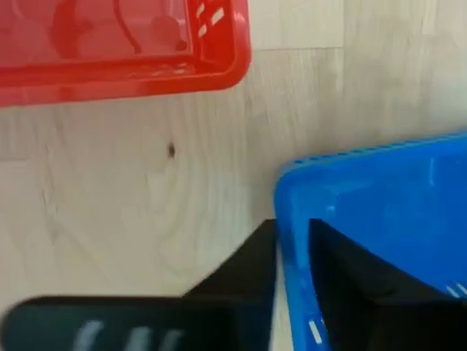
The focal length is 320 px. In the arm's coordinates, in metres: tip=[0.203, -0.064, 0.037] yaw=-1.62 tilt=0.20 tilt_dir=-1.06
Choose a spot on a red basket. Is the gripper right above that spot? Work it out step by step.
Red basket: pixel (42, 52)
Spot straight below the gripper: (265, 191)
Gap right in the image ≈ -0.089 m
Gap up in the image ≈ 0.063 m
Image right, in the arm's axes = (cos(yaw), sin(yaw)) = (cos(-1.62), sin(-1.62)) = (-0.049, -0.999)
Image up, in the arm's axes = (-sin(yaw), cos(yaw)) = (0.999, -0.049)
Move = gap right × image right + gap up × image up = -0.089 × (-0.049, -0.999) + 0.063 × (0.999, -0.049) = (0.067, 0.086) m
Target = tip + move = (0.203, -0.064) + (0.067, 0.086) = (0.270, 0.022) m
Length of the move = √(0.067² + 0.086²) = 0.109 m
Lined up (within 0.02 m)? 0.109 ≥ 0.02, so no
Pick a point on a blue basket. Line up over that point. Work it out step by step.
Blue basket: pixel (450, 203)
Spot straight below the gripper: (265, 191)
Gap right in the image ≈ 0.103 m
Gap up in the image ≈ -0.010 m
Image right, in the arm's axes = (cos(yaw), sin(yaw)) = (cos(-1.62), sin(-1.62)) = (-0.049, -0.999)
Image up, in the arm's axes = (-sin(yaw), cos(yaw)) = (0.999, -0.049)
Move = gap right × image right + gap up × image up = 0.103 × (-0.049, -0.999) + (-0.010) × (0.999, -0.049) = (-0.015, -0.102) m
Target = tip + move = (0.203, -0.064) + (-0.015, -0.102) = (0.188, -0.166) m
Length of the move = √((-0.015)² + (-0.102)²) = 0.103 m
Lined up already (within 0.02 m)? 0.103 ≥ 0.02, so no
